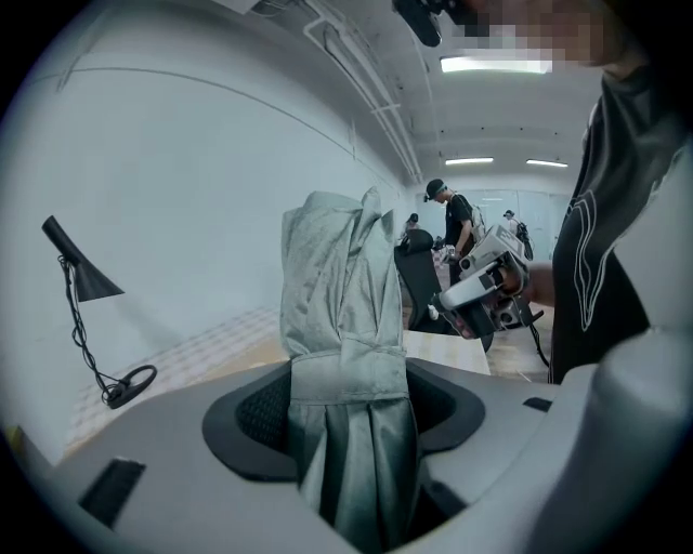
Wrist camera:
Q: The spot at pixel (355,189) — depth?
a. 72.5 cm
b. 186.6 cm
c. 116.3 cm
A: b.
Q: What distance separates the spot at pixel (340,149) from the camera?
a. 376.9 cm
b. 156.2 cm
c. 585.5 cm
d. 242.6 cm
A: b.
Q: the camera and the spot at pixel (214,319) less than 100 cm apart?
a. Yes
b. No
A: a.
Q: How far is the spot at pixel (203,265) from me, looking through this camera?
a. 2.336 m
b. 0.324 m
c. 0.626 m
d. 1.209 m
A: c.
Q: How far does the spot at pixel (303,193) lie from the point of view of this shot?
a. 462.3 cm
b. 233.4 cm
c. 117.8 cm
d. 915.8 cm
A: c.
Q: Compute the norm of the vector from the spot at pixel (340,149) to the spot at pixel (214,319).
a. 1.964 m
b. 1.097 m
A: a.
